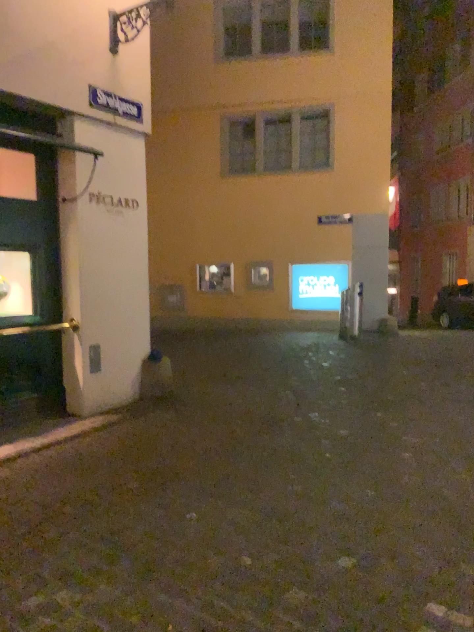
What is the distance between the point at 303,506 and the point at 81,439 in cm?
221

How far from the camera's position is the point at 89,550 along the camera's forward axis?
2834mm

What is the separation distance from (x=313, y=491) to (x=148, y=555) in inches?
47.5

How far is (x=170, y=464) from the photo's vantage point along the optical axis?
4043 millimetres

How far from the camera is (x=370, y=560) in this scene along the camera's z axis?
8.63 feet

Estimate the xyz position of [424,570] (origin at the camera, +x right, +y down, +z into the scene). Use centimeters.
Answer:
(91, 126, 254)

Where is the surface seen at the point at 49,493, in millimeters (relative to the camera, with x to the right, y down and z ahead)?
(-1255, 1242, 3545)

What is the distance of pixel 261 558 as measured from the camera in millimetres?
2684

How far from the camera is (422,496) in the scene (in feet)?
10.9

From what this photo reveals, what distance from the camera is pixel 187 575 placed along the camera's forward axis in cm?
255

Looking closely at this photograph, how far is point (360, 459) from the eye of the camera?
4.01 meters

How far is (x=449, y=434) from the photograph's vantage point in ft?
14.7

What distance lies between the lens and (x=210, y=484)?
3.65m

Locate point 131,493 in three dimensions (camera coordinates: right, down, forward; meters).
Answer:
(-0.70, 1.23, 3.52)
